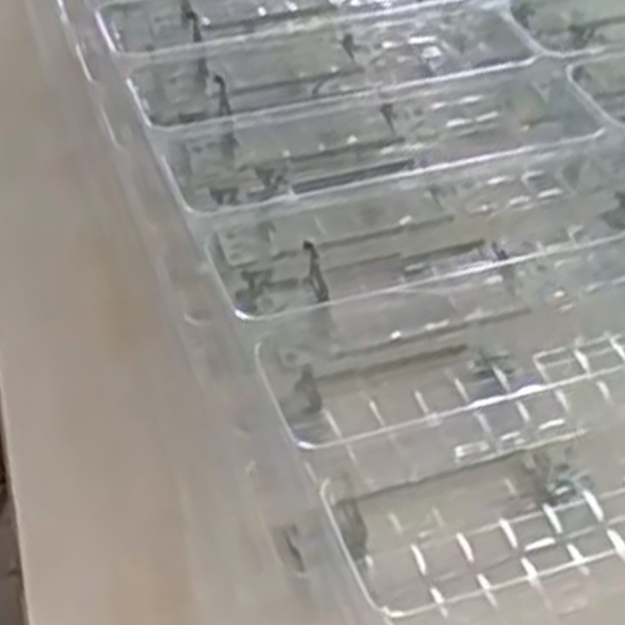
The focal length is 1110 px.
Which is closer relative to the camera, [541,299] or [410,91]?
[541,299]

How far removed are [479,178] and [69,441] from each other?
7.26 inches

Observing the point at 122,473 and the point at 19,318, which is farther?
the point at 19,318

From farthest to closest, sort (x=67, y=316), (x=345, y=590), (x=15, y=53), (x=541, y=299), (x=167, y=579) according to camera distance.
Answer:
(x=15, y=53) > (x=67, y=316) > (x=541, y=299) > (x=167, y=579) > (x=345, y=590)

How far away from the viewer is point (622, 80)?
0.469m

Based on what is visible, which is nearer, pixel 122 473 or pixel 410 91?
pixel 122 473

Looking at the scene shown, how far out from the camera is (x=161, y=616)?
343mm

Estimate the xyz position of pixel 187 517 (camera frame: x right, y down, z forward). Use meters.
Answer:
(-0.041, 0.067, 0.367)

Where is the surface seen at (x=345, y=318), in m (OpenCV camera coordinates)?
(0.011, 0.002, 0.368)

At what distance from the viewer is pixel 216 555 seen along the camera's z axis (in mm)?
352

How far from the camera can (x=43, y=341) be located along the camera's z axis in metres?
0.449

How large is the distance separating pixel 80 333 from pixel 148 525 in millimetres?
100

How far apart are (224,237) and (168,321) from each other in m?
0.044

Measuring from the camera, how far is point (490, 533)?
12.95 inches

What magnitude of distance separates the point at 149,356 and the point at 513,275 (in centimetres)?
13.8

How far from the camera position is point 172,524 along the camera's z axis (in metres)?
0.369

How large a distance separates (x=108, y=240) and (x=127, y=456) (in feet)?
0.310

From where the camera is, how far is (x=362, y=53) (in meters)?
0.486

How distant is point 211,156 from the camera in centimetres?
44.0

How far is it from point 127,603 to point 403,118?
8.76 inches

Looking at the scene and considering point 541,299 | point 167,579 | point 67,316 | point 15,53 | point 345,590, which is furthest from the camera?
point 15,53

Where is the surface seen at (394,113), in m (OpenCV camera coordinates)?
(0.033, -0.081, 0.454)

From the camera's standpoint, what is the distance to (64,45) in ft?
1.729
